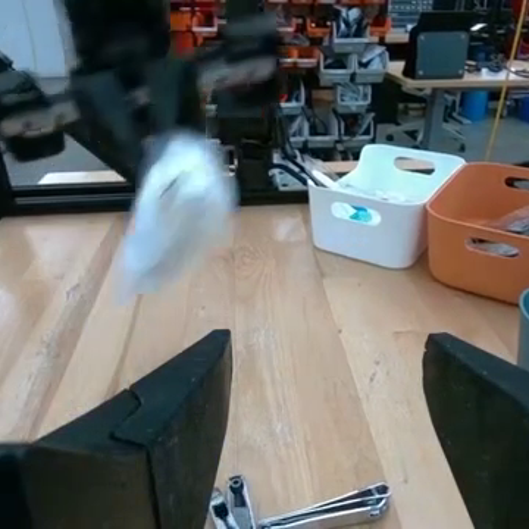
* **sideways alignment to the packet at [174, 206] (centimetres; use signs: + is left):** 5.7
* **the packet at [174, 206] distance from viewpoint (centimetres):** 21.2
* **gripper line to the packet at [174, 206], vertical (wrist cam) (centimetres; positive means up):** 0.7
